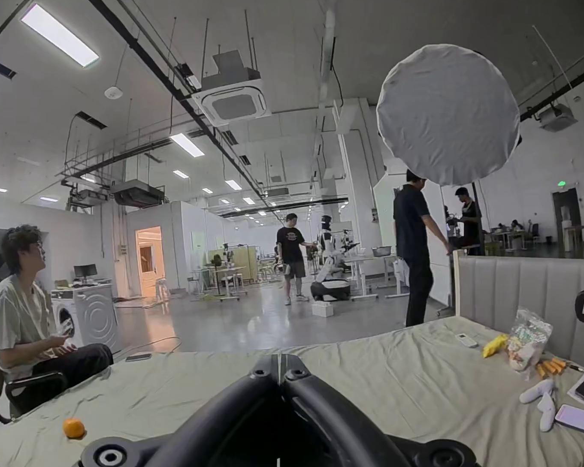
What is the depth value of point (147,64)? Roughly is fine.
Depth: 238 cm.

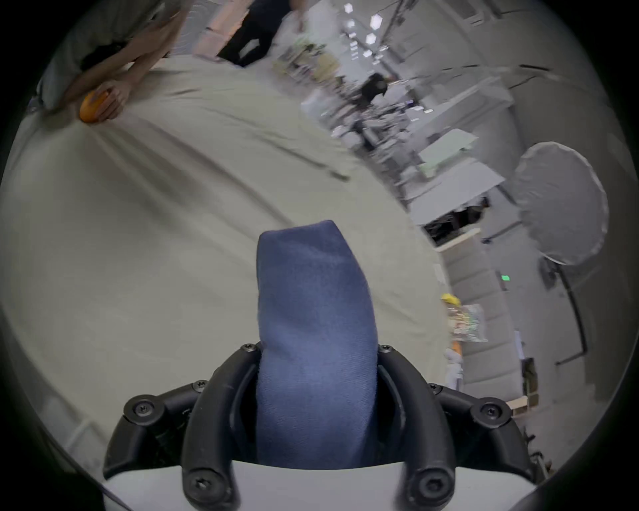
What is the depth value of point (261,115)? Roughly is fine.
Depth: 47 cm.

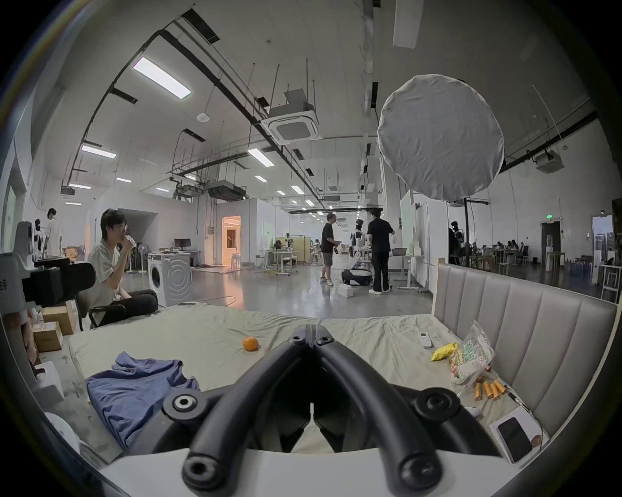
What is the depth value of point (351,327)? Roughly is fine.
Depth: 99 cm.

